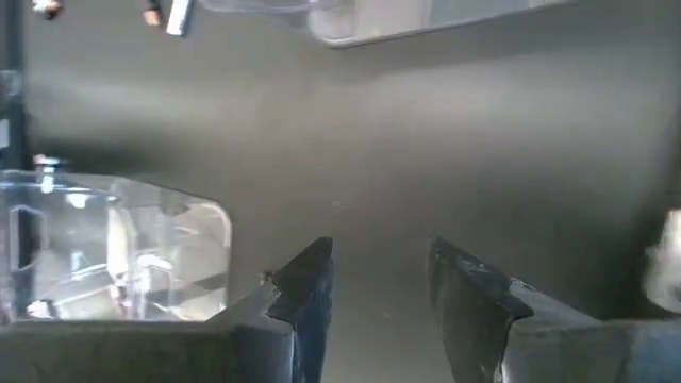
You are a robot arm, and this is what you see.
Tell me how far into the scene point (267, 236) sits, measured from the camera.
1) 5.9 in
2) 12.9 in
2
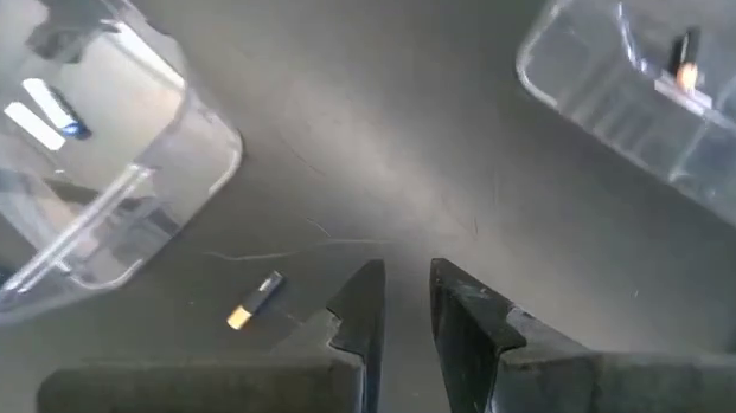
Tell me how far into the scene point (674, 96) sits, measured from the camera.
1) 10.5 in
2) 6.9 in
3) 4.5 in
1
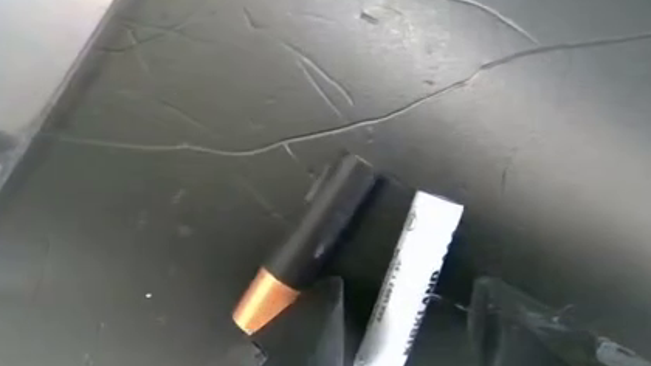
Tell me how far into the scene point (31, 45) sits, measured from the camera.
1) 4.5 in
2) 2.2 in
1
